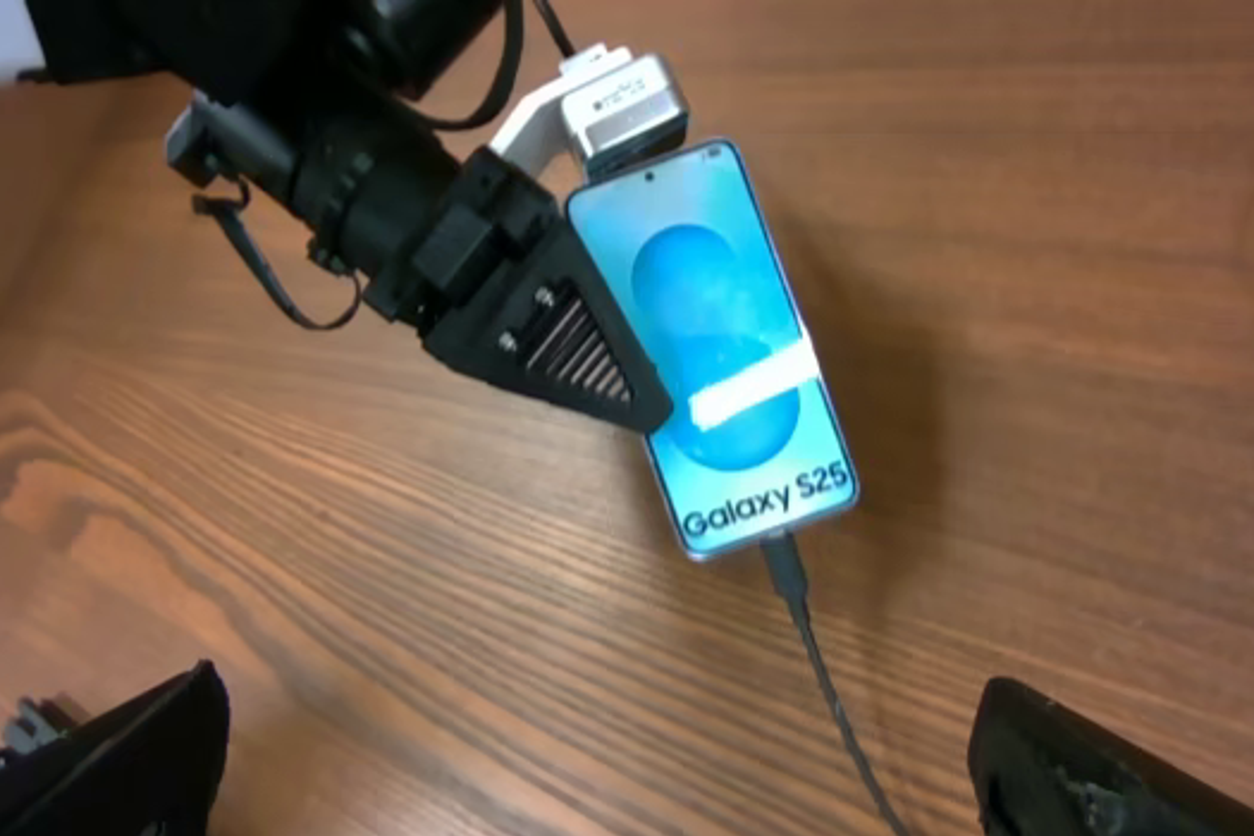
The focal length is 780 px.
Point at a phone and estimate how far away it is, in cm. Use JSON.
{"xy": [746, 452], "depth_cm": 27.3}
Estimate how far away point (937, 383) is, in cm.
33.5
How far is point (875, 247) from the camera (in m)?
0.372
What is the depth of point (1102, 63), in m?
0.356
